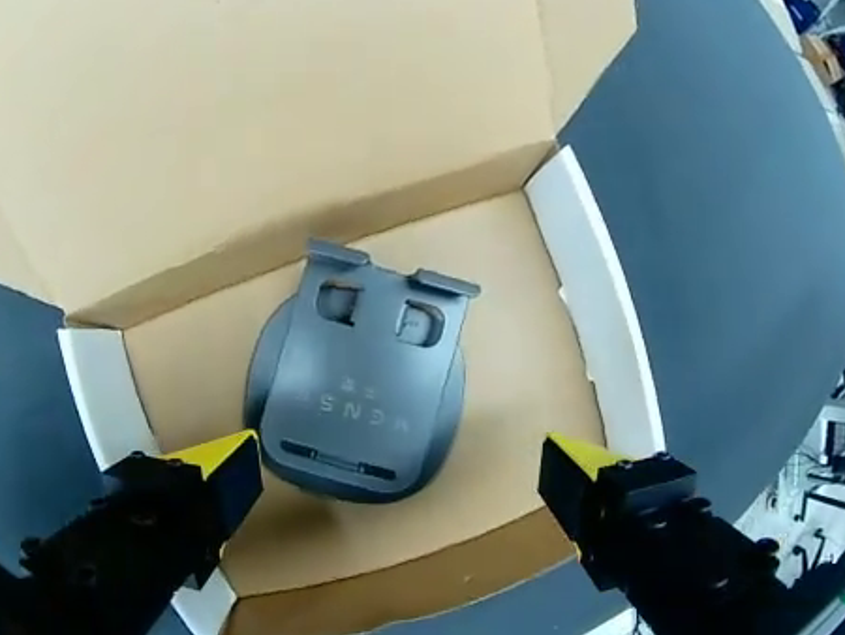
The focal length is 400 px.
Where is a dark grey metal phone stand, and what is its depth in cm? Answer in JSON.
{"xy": [355, 389], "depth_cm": 12.5}
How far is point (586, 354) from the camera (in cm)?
14.9
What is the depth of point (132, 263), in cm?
10.7
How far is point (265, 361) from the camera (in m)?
0.141
